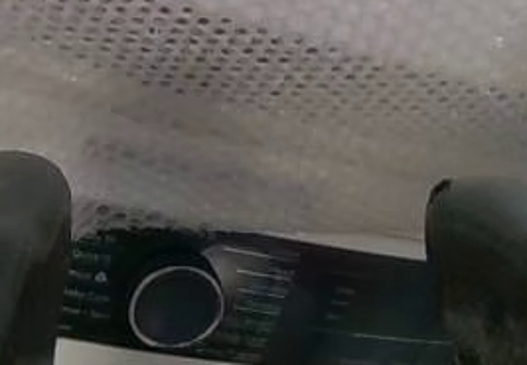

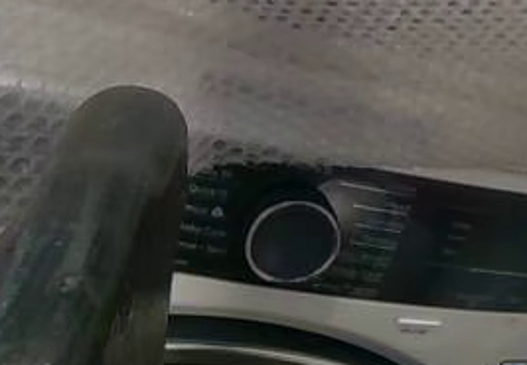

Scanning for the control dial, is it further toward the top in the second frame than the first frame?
yes

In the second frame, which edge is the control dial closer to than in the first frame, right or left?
right

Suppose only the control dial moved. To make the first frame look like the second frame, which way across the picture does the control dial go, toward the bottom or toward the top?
toward the top

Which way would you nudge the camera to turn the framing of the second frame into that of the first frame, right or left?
right

